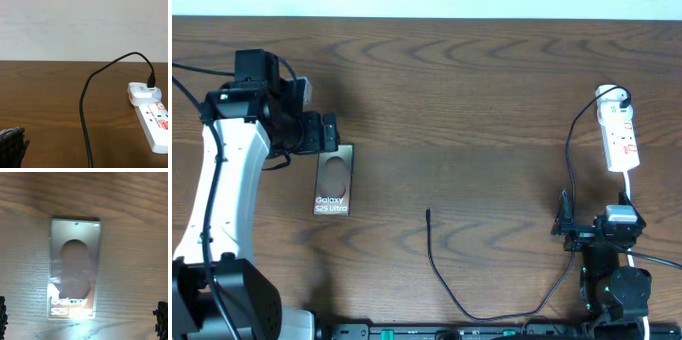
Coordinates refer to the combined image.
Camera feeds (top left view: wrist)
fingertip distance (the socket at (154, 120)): 0.248 meters
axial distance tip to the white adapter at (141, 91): 0.235 meters
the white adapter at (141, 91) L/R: Right
